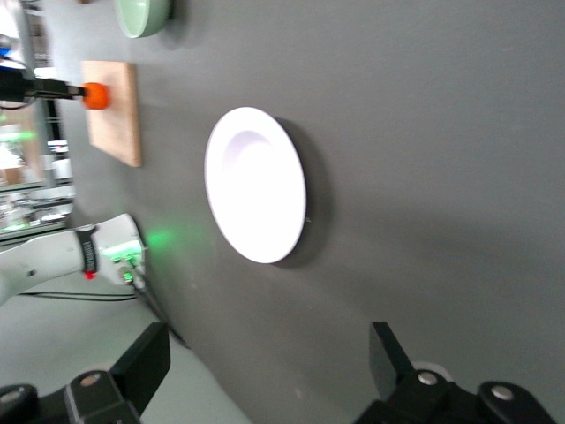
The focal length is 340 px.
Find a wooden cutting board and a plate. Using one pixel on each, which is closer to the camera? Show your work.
Wooden cutting board: pixel (112, 125), depth ≈ 88.4 cm
Plate: pixel (256, 187), depth ≈ 50.3 cm
Depths: 50.3 < 88.4
Closer: plate
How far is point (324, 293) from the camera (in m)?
0.456
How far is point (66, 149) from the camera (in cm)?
134.5
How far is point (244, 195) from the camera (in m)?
0.525
